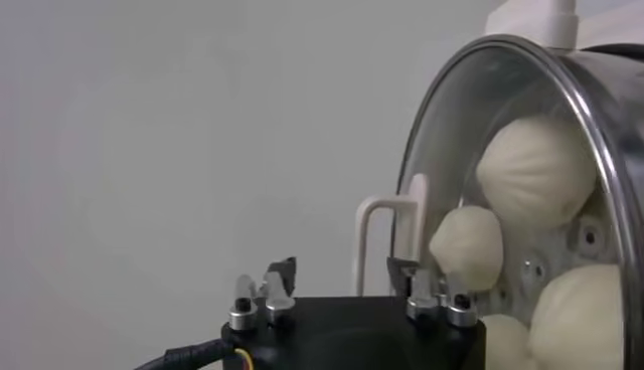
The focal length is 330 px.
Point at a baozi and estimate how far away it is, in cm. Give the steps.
Position in the image: (466, 244)
Edges: (430, 248), (502, 248)
Size in the image = 502 − 430 = 72 px
Physical size ≈ 6.2 cm
Depth = focal length × physical size / size in the image = 330 × 6.2 / 72 = 28.4 cm
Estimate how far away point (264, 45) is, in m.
0.539
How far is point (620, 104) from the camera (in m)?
0.123
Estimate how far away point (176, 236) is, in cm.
57.8
